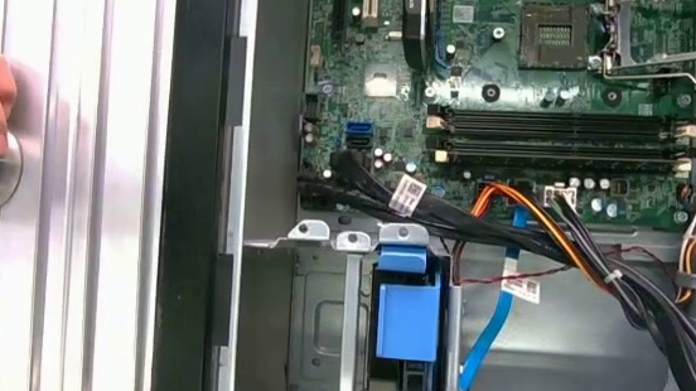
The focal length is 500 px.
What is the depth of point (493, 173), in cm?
31.0
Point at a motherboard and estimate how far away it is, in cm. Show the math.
Location: (463, 67)
Endpoints: (308, 57), (694, 71)
Span in pixels = sqrt((694 - 308)^2 + (71 - 57)^2) = 386 px
Physical span ≈ 23.7 cm
Depth = focal length * physical span / span in pixels = 500 * 23.7 / 386 = 30.7 cm
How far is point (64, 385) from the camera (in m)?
0.354
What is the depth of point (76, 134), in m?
0.361
